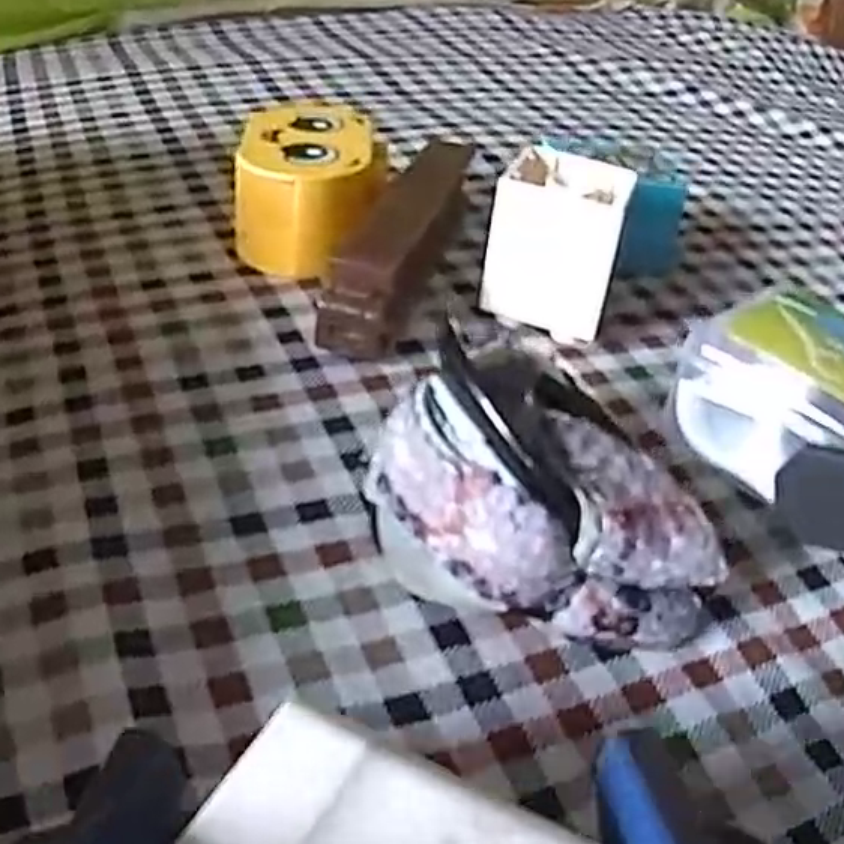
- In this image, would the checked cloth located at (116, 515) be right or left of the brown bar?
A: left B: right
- A
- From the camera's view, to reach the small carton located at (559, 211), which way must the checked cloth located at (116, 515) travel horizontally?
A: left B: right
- B
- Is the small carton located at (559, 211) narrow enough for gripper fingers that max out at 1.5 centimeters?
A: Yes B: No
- B
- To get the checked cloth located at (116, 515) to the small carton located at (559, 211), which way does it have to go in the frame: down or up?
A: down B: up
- B
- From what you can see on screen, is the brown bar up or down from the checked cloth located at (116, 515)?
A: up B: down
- A
